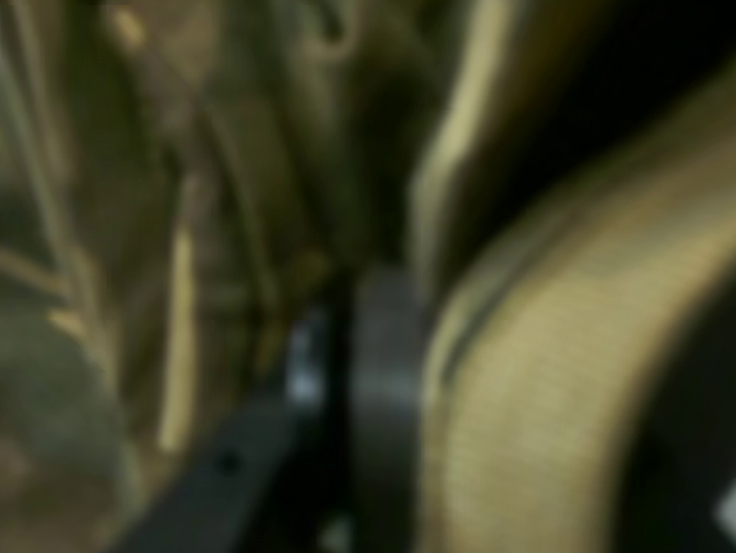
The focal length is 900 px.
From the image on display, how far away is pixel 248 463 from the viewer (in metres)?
0.085

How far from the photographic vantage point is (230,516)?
0.254ft

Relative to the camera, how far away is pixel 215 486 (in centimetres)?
8.2

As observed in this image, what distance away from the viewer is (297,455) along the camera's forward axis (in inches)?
3.43

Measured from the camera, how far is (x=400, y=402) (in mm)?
89
